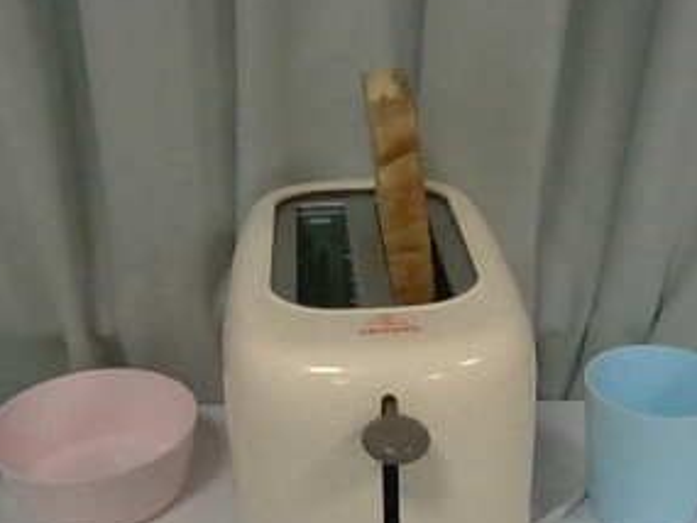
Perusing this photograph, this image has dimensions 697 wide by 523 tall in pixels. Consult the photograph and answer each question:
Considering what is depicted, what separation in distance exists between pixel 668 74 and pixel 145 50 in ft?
0.870

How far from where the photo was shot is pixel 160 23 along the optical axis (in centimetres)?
50.2

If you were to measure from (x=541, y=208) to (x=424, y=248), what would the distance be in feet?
0.490

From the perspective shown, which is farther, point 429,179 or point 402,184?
point 429,179

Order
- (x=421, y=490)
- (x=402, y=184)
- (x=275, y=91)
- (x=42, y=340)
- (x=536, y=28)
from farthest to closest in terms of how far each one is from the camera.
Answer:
1. (x=42, y=340)
2. (x=275, y=91)
3. (x=536, y=28)
4. (x=402, y=184)
5. (x=421, y=490)

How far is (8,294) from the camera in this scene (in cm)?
59.0

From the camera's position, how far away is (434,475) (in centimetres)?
36.7

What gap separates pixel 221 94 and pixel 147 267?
0.110m

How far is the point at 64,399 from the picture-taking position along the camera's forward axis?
57.9 cm

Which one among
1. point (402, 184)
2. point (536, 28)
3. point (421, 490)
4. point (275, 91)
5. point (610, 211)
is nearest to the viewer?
point (421, 490)

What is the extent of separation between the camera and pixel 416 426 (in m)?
0.345

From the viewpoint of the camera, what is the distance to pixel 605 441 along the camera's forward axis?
0.489 m

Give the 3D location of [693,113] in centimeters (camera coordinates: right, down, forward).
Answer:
(18.0, -7.6, 52.0)

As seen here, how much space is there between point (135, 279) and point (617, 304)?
284 mm

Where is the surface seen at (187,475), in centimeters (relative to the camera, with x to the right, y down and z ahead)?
(-9.1, 12.0, 53.8)

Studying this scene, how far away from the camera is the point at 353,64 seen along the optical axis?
0.528 metres

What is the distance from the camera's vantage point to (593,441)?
1.639 feet

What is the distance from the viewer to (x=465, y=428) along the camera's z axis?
36.4 centimetres

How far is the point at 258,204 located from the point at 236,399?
0.166 metres

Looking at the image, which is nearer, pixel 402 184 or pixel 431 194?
pixel 402 184

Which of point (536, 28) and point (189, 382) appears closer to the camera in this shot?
point (536, 28)

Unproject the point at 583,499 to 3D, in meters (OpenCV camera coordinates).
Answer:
(0.131, 0.133, 0.531)

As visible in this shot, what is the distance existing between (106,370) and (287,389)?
0.258 m
